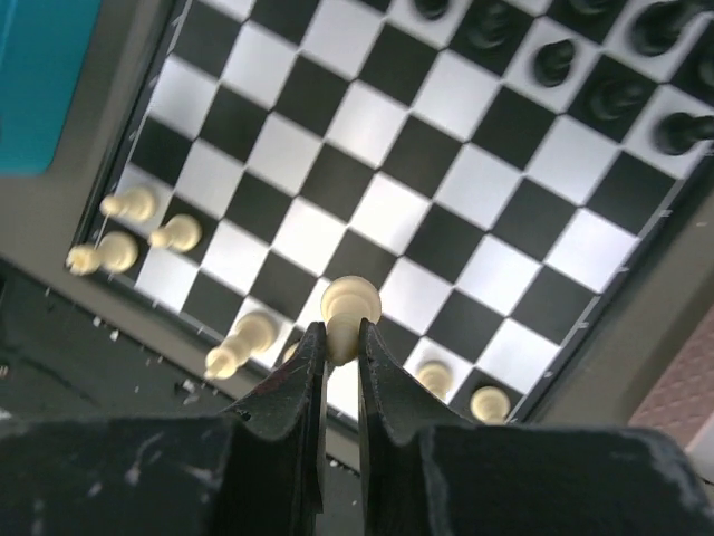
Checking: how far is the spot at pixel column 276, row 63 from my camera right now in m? The camera is 0.246 m from the spot at pixel column 276, row 63.
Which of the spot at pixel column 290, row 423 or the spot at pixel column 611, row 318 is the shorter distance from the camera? I'd say the spot at pixel column 290, row 423.
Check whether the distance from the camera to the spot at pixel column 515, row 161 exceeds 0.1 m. Yes
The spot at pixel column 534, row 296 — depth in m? Its depth is about 0.248 m.
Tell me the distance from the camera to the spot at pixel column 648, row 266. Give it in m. The depth is 0.235 m.
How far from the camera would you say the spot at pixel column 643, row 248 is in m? It's about 0.234 m away.
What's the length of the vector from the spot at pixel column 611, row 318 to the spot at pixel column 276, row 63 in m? About 0.238 m.
